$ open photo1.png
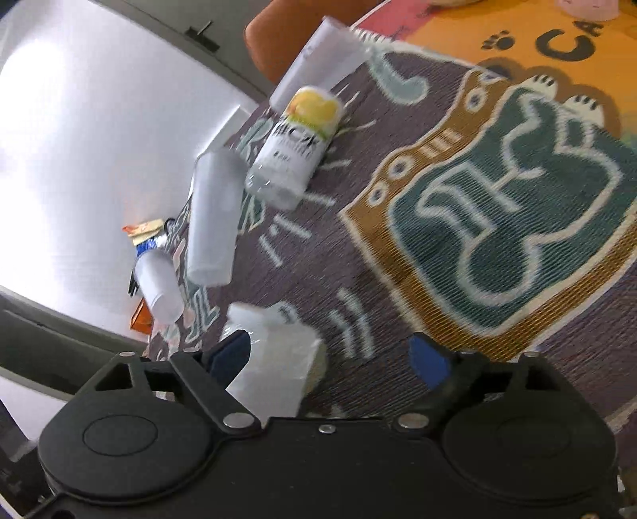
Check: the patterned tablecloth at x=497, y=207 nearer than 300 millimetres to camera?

yep

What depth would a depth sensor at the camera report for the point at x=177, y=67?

1262 millimetres

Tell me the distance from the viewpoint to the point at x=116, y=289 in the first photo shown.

2158 millimetres

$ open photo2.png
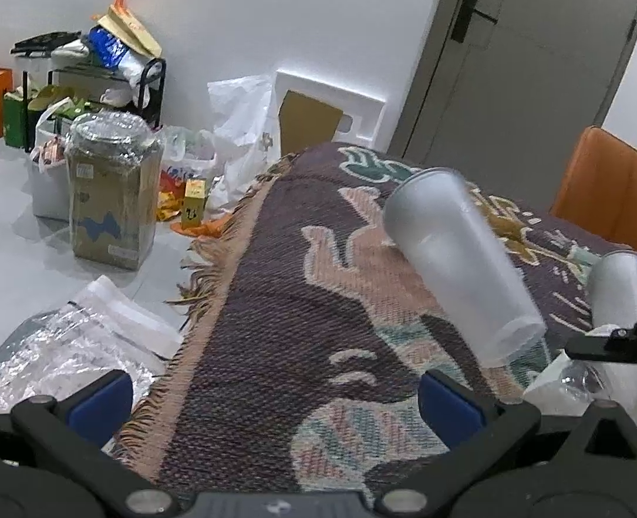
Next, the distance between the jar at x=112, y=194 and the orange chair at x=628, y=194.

1371 millimetres

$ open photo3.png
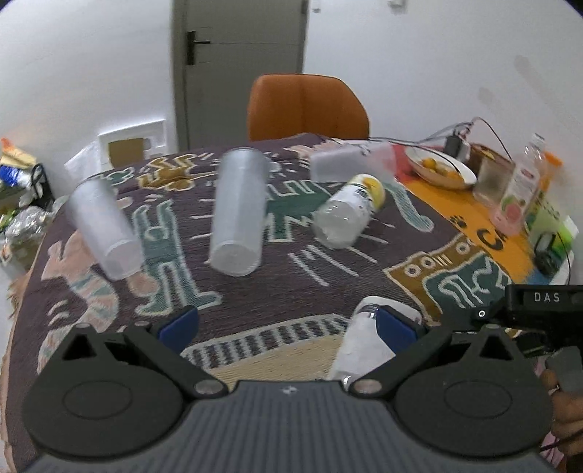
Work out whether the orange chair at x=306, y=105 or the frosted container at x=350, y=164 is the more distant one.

the orange chair

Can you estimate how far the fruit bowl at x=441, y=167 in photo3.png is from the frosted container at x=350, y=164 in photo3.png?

301 millimetres

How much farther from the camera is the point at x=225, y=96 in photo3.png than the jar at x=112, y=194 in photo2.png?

399 millimetres

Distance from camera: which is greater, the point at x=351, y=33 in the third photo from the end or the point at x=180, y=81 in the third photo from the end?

the point at x=180, y=81 in the third photo from the end

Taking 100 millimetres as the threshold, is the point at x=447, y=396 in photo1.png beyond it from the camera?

nope

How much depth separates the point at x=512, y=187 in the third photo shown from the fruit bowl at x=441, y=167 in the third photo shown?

182 millimetres

